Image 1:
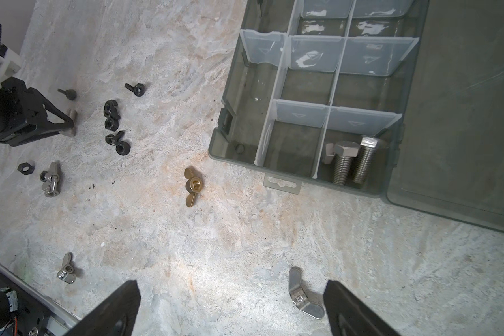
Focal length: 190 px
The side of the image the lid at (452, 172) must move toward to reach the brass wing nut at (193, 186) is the left.
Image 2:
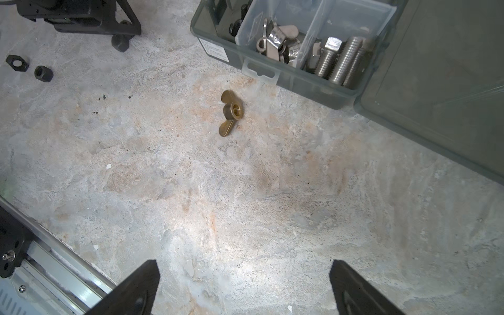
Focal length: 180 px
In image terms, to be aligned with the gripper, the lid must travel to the left.
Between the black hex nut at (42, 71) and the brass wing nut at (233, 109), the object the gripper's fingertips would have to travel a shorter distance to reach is the brass wing nut.
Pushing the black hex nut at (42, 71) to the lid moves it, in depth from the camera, closer
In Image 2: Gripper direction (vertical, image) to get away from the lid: down.
